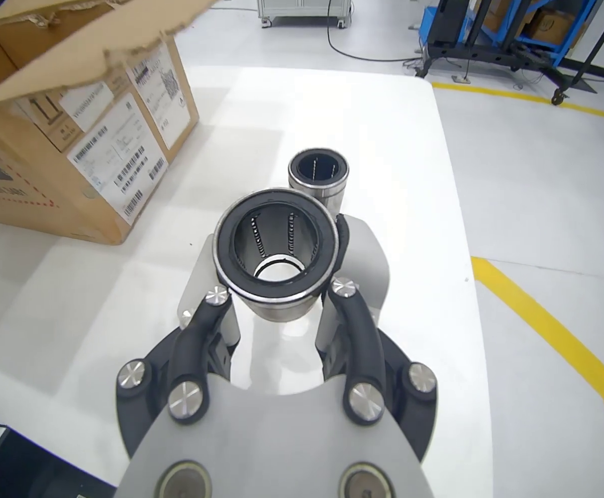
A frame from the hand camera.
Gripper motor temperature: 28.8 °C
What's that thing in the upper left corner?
An open cardboard box with labels
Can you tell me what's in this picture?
A two-fingered gripper is over a white table with two metal cylindrical sleeves and an open cardboard box, in a room with a pale floor marked with yellow lines.
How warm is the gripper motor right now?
28.8 °C
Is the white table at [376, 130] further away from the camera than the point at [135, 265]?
Yep.
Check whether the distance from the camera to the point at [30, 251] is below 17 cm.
Nope.
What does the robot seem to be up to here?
It seems to be picking up or placing a metal cylindrical part.
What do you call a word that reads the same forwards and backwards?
It's called a palindrome.
